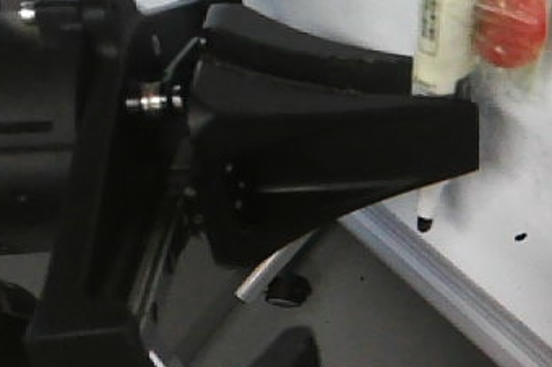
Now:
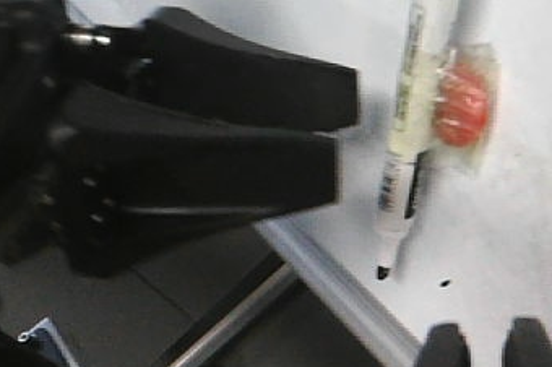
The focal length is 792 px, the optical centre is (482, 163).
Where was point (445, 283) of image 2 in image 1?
[521, 236]
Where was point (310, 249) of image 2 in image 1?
hidden
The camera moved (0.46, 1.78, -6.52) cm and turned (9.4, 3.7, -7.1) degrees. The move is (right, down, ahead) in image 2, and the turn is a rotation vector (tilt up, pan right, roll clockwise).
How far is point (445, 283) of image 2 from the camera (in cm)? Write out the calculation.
Match in image 1: (521, 236)
Lens distortion: small
Without the rotation = (521, 236) rotated by (-9.4, -3.7, 7.1) degrees = (452, 371)
Disparity in y = 371 − 283 = 88 px
Pixels from centre = 371 − 163 = 208 px
Depth = (focal length × move down − pixels from centre × move ahead) ÷ disparity = (792 × 1.78 − 208 × (-6.52)) ÷ 88 = (1409.76 − (-1356.16)) ÷ 88 = 2765.92 ÷ 88 = 31.4 cm
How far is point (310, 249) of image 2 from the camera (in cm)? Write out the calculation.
Match in image 1: hidden, so can't triangulate
Depth by eye ≈ 37.0 cm
